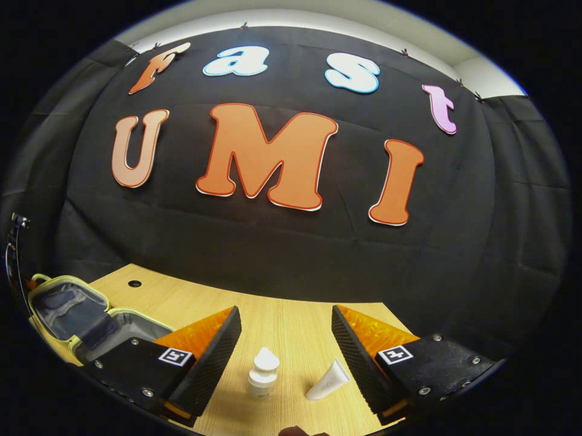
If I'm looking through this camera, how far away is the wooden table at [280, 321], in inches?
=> 19.3 inches.
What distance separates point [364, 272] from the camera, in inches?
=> 23.0 inches.
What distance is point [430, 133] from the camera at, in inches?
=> 18.2 inches.
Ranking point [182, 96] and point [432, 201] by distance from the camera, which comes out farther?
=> Point [432, 201].
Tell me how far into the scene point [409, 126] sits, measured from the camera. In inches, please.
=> 18.1 inches.
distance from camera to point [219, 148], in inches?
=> 18.0 inches.
